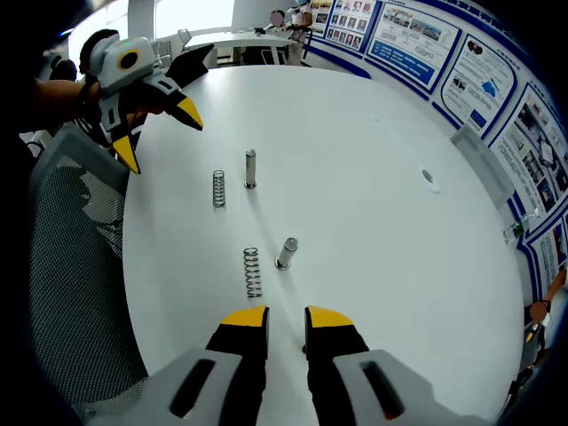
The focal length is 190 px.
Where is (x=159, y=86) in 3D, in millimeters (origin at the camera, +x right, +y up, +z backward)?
(-159, 165, -147)

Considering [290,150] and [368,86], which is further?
[368,86]

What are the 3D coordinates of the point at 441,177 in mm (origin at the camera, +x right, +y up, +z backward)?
(416, 110, -369)

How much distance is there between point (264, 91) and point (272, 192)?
1.125ft

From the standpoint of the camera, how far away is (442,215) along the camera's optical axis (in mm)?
294

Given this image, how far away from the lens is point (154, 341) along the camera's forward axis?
0.13m

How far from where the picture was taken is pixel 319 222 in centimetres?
23.3

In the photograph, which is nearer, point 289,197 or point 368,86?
point 289,197

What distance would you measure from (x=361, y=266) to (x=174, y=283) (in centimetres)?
21.7

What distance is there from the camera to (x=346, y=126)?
37.2cm

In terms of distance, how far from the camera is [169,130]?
0.939 feet

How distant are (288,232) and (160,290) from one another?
0.540 feet

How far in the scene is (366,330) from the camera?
172 mm

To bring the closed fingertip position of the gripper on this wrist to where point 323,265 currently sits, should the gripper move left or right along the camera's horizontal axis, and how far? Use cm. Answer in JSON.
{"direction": "right", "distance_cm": 3.7}

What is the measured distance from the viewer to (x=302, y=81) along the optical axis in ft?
1.63

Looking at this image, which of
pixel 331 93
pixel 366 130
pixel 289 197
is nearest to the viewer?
pixel 289 197

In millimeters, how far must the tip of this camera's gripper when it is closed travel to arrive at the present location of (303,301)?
63

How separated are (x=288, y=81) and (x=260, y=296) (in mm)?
598

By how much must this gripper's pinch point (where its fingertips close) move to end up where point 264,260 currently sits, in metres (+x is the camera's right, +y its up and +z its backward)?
(-0.029, 0.017, -0.072)

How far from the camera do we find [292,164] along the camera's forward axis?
0.28 metres

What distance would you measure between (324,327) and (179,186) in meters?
0.24

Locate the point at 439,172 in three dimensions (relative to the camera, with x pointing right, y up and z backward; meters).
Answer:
(0.424, 0.128, -0.381)

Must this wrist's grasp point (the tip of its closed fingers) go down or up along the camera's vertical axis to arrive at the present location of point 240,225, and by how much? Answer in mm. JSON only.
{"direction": "up", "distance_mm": 54}

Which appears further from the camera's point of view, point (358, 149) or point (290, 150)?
point (358, 149)

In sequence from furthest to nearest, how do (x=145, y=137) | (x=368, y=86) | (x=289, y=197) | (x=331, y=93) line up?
(x=368, y=86) → (x=331, y=93) → (x=145, y=137) → (x=289, y=197)

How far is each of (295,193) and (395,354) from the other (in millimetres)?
255

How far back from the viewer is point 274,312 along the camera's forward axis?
0.563 ft
